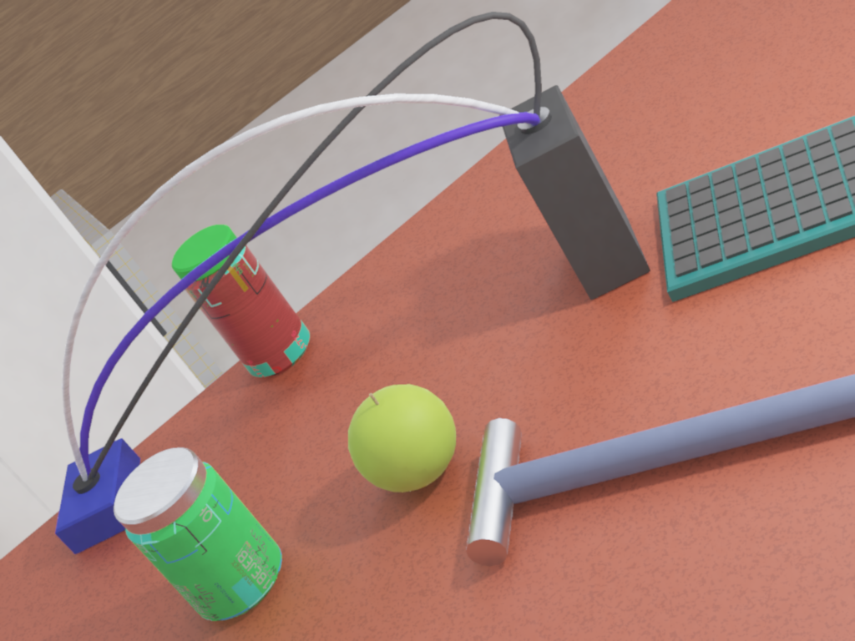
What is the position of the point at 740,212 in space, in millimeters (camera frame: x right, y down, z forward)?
(231, -80, 1040)

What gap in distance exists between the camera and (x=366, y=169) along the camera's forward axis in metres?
0.998

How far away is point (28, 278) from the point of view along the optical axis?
1.845m

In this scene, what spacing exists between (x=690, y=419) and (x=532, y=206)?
377 millimetres

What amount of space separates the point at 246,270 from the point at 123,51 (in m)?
2.942

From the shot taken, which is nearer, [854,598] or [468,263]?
[854,598]

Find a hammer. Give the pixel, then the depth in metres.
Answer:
(631,455), 0.899 metres

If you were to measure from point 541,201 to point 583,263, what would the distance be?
0.211 ft

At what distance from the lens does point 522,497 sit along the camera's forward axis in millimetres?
934

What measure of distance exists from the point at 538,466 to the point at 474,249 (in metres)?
0.333

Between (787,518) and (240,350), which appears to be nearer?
(787,518)

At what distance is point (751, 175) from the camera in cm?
106.8

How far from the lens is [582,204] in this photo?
3.376ft

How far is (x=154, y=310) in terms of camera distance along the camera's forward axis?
1081 mm

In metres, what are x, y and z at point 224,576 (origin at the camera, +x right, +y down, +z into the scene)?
(-0.141, 0.178, 0.978)

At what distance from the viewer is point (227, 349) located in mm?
3235

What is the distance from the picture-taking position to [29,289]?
186.1 cm

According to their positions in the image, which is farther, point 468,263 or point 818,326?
point 468,263
